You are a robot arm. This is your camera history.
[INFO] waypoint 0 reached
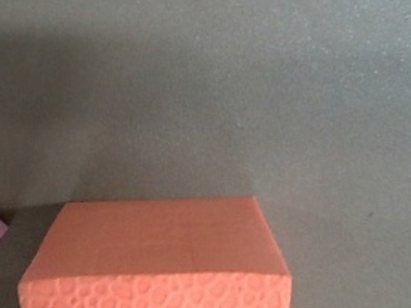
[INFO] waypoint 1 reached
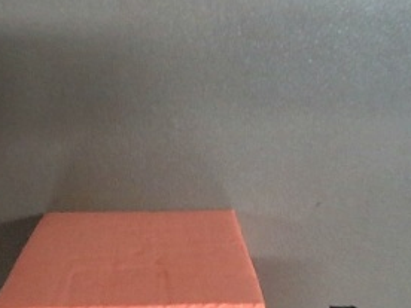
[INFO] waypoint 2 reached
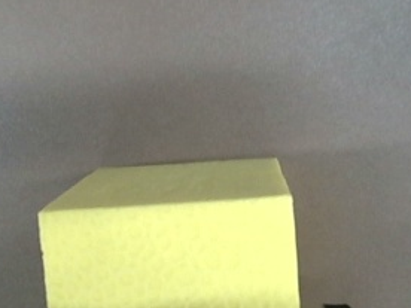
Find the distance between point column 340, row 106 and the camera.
191 mm
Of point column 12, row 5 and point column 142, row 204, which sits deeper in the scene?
point column 12, row 5
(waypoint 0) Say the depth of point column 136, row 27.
174 mm
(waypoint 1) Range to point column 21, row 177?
179 mm
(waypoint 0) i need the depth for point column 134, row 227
157 mm
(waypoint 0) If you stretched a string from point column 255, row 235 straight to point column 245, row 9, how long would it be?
68 mm
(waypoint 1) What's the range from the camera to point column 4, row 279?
186 mm
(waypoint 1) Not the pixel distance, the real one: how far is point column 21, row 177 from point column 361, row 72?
110 mm
